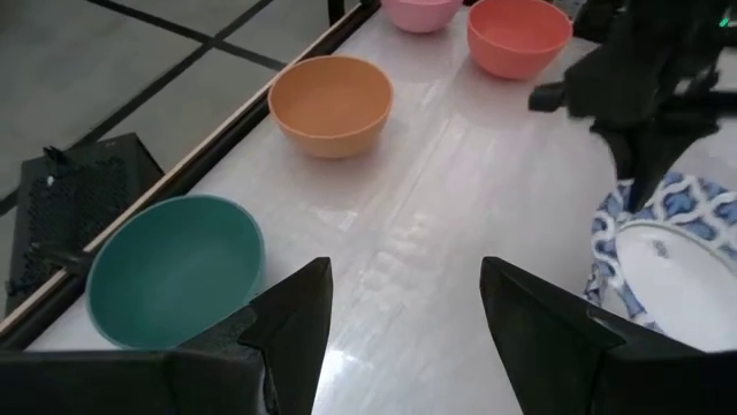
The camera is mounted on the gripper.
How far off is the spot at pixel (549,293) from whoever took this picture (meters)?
~0.081 m.
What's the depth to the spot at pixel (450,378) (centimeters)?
~34.4 cm.
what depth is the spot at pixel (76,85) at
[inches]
~74.9 in.
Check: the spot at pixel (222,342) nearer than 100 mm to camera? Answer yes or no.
Yes.
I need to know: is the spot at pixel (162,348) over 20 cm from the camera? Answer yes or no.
Yes.
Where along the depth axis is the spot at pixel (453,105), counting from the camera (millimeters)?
~557 mm.
